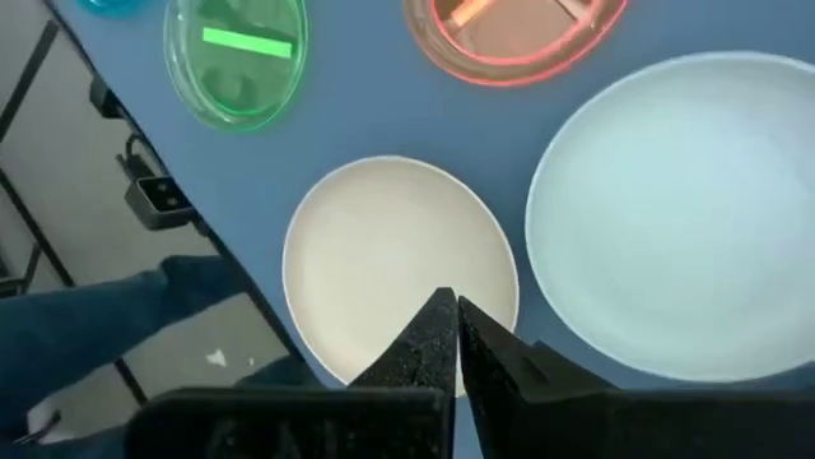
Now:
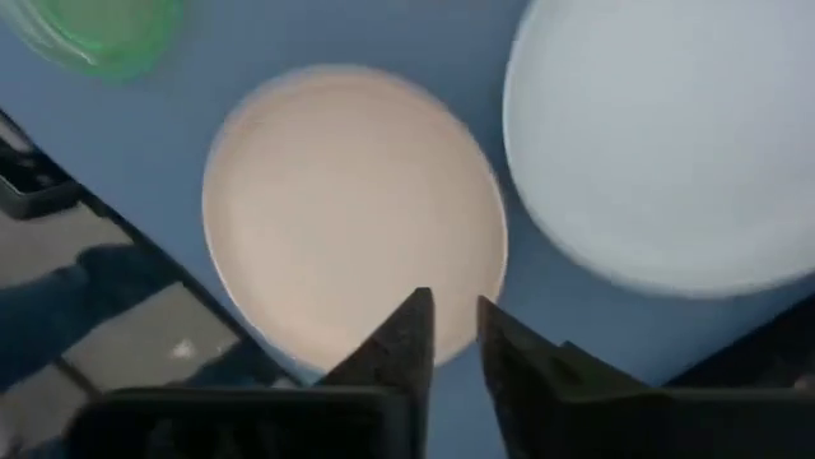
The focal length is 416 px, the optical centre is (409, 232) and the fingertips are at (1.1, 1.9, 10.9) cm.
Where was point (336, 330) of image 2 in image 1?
[367, 353]
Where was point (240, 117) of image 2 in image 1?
[328, 182]
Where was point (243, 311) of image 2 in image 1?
[297, 326]
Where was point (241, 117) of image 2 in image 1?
[329, 183]
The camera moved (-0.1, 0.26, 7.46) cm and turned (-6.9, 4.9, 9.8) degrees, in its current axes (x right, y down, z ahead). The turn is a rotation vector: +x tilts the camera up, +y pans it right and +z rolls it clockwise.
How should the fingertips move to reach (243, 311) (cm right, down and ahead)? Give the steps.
Same point in image 1: (297, 326)
Lens distortion: small
Without the rotation = (297, 326) rotated by (6.9, -4.9, -9.8) degrees = (275, 297)
Disparity in x = 275 - 243 = 32 px
Pixels from centre = 275 - 409 = -134 px
Depth = (focal length * move right - pixels from centre * move ahead) / disparity = (416 * (-0.1) - (-134) * 7.46) / 32 = (-41.6 - (-999.64)) / 32 = 958.04 / 32 = 29.9 cm
Right of the camera = (x - centre x) * depth / focal length = (243 - 409) * 29.9 / 416 = -11.9 cm
Down from the camera = (y - centre y) * depth / focal length = (311 - 232) * 29.9 / 416 = 5.7 cm
Offset = (right, down, depth) - fingertips = (-11.9, 5.7, 29.9) - (1.1, 1.9, 10.9) = (-13.0, 3.8, 19.0) cm
Between the fingers? no
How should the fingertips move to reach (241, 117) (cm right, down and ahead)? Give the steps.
Same point in image 1: (329, 183)
Lens distortion: small
Without the rotation = (329, 183) rotated by (6.9, -4.9, -9.8) degrees = (278, 148)
Disparity in x = 278 - 241 = 37 px
Pixels from centre = 278 - 409 = -131 px
Depth = (focal length * move right - pixels from centre * move ahead) / disparity = (416 * (-0.1) - (-131) * 7.46) / 37 = (-41.6 - (-977.26)) / 37 = 935.66 / 37 = 25.3 cm
Right of the camera = (x - centre x) * depth / focal length = (241 - 409) * 25.3 / 416 = -10.2 cm
Down from the camera = (y - centre y) * depth / focal length = (117 - 232) * 25.3 / 416 = -7.0 cm
Offset = (right, down, depth) - fingertips = (-10.2, -7.0, 25.3) - (1.1, 1.9, 10.9) = (-11.3, -8.9, 14.4) cm
Between the fingers? no
